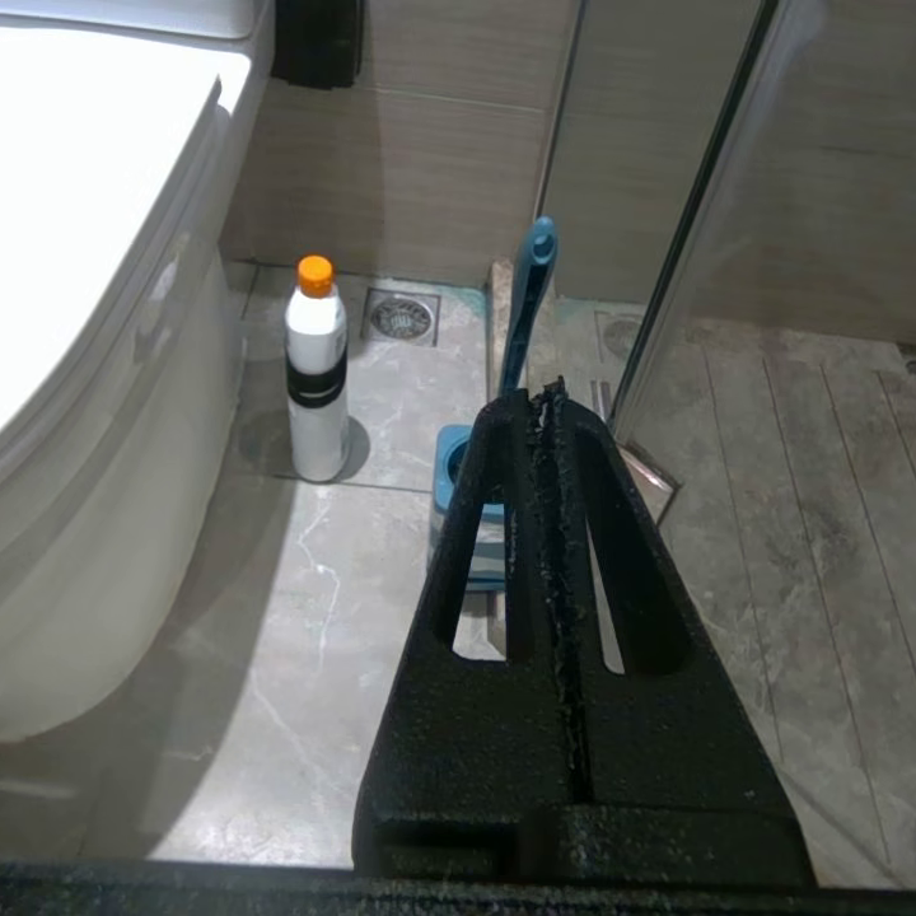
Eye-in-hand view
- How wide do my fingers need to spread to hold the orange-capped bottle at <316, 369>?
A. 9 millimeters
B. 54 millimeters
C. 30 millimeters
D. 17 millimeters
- B. 54 millimeters
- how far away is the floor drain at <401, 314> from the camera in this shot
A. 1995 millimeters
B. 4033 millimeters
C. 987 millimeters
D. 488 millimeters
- C. 987 millimeters
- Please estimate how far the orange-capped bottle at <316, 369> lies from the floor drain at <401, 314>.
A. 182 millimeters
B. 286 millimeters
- B. 286 millimeters
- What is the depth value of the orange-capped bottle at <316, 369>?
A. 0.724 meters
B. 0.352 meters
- A. 0.724 meters
